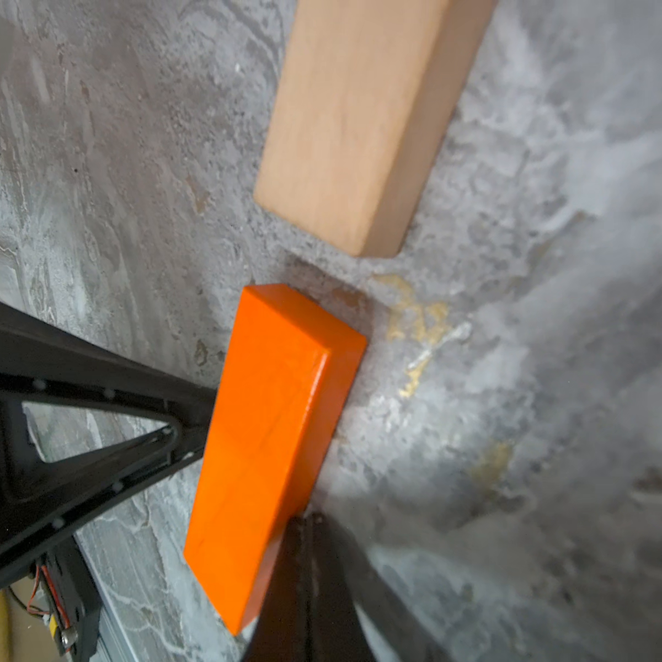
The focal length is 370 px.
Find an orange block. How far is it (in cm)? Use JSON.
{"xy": [295, 352], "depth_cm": 7.4}
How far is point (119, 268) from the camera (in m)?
0.16
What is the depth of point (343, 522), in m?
0.09
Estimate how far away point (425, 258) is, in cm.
7.0
